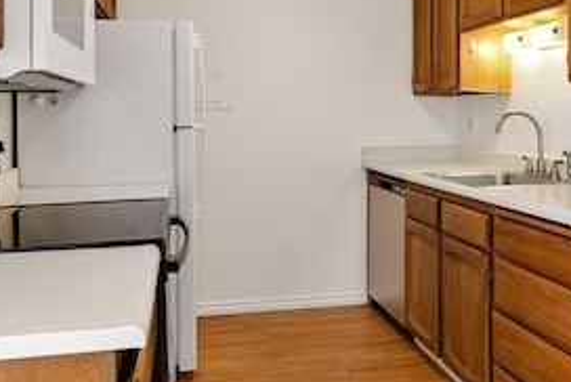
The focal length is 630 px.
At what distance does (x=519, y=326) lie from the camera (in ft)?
7.07

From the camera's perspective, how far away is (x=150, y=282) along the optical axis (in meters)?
1.27

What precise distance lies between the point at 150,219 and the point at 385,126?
7.14 ft

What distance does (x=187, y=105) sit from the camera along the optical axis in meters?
2.68

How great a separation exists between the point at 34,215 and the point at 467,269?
1599mm

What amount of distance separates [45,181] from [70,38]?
1.17 meters

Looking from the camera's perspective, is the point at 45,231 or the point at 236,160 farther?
the point at 236,160

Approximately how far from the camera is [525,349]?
2121mm

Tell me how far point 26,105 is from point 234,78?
1.27 meters

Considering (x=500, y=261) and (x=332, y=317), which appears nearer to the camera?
(x=500, y=261)

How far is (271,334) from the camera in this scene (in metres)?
3.40

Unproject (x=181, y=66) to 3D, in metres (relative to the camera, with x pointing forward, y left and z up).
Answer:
(2.66, 0.43, 0.54)

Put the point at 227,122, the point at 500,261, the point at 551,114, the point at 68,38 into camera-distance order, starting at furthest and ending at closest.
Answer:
1. the point at 227,122
2. the point at 551,114
3. the point at 500,261
4. the point at 68,38

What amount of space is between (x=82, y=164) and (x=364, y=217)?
5.84ft

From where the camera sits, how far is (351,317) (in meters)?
3.65

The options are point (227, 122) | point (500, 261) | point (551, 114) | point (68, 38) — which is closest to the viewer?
point (68, 38)

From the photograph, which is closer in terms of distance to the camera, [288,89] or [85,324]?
[85,324]

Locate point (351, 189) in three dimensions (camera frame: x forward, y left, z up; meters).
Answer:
(3.82, -0.41, 0.02)

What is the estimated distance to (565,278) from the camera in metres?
1.86

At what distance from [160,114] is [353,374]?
142 centimetres

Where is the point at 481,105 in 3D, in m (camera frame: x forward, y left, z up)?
(3.53, -1.13, 0.49)

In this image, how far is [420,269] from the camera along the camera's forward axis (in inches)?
119

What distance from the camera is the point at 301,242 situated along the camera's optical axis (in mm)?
3794
